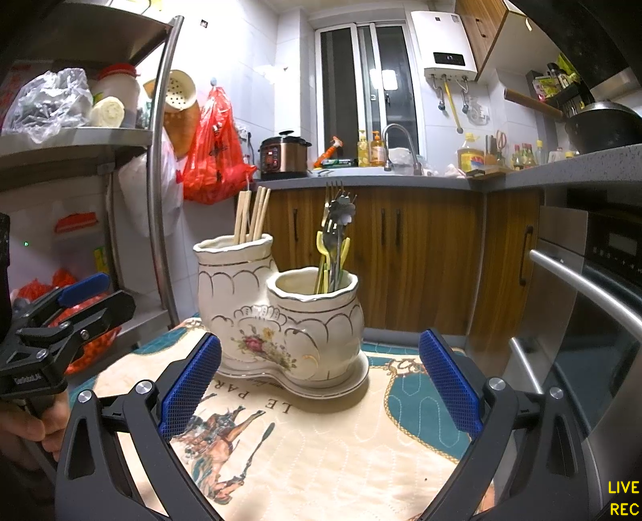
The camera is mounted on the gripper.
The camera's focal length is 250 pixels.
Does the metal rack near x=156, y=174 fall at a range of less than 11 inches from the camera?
no

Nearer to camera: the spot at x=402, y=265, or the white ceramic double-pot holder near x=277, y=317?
white ceramic double-pot holder near x=277, y=317

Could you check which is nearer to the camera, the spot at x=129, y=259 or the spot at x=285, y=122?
spot at x=129, y=259

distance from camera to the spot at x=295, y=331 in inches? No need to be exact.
8

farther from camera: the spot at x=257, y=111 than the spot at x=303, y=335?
yes

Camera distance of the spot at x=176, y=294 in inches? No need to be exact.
37

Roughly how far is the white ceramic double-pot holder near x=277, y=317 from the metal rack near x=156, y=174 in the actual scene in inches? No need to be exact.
19

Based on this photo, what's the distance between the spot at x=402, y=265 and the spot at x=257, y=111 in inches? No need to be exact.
50

